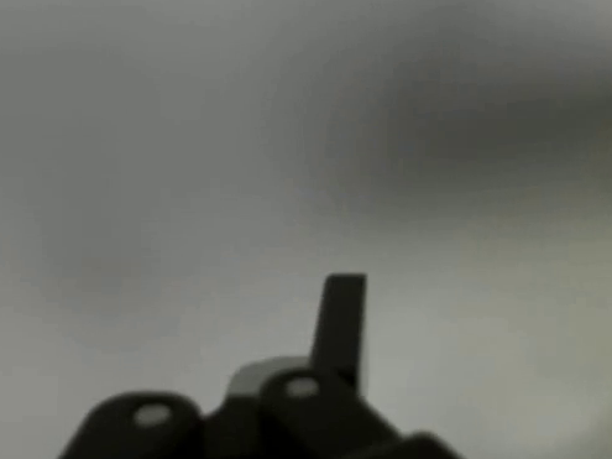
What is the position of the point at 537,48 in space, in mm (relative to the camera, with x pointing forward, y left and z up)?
(204, -53, 42)

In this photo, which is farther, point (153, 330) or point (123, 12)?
point (153, 330)

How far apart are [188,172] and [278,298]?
0.130 feet

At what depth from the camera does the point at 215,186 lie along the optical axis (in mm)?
231

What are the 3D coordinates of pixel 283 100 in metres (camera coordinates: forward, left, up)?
(0.220, 0.005, 0.031)

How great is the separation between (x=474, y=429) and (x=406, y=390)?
21 millimetres

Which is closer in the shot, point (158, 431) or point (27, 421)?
point (158, 431)

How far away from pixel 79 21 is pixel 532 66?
4.27 inches

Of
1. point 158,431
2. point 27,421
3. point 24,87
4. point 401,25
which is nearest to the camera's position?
point 158,431

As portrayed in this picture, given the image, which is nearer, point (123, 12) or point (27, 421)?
point (123, 12)

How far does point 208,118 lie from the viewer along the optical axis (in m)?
0.225

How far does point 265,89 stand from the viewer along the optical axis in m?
0.220

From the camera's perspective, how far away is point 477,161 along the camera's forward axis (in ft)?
0.707

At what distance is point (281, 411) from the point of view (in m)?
0.117

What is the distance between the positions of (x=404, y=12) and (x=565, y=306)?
0.271 ft

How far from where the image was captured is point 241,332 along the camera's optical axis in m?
0.242

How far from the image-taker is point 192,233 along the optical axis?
23.6 cm

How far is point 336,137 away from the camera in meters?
0.220

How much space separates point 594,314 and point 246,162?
0.310 feet

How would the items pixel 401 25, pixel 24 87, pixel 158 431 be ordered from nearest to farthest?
pixel 158 431 → pixel 401 25 → pixel 24 87

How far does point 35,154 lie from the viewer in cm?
23.8

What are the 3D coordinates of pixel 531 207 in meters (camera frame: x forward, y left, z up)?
(0.216, -0.055, 0.005)
